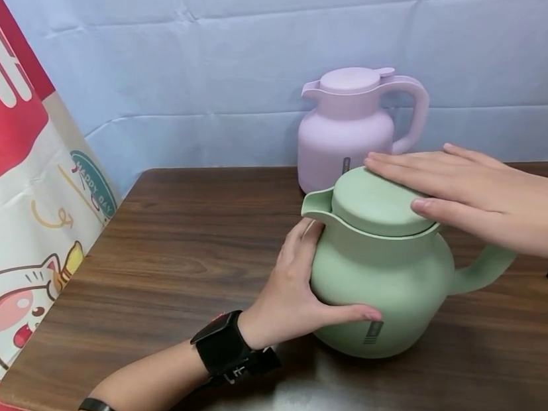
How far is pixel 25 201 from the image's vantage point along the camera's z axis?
0.45m

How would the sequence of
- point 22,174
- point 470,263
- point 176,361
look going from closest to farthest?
point 176,361 → point 470,263 → point 22,174

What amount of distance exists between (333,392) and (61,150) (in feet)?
2.04

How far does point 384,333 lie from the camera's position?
34.5 centimetres

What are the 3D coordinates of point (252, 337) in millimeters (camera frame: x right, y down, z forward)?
(-22, 149, 323)

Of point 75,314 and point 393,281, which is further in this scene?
point 75,314

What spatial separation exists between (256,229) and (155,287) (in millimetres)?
222

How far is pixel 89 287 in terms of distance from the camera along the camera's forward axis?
1.794ft

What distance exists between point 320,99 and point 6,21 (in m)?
0.52

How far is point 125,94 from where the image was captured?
2.130ft

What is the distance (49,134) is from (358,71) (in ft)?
1.76

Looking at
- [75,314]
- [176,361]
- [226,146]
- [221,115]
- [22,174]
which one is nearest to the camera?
[176,361]

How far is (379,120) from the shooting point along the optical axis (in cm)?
53.6

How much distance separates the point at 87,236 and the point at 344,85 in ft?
1.91

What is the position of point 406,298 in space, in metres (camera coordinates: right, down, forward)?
(0.122, 0.097, 0.321)

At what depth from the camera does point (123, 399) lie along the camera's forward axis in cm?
32.4

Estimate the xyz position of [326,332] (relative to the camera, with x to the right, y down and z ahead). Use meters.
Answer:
(0.061, 0.166, 0.387)

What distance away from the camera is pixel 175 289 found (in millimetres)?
528

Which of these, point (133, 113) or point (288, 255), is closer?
point (288, 255)

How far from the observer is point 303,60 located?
0.57 metres

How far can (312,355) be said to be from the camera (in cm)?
44.6

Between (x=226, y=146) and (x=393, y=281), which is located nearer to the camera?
(x=393, y=281)

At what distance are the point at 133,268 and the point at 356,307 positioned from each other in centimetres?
42.8
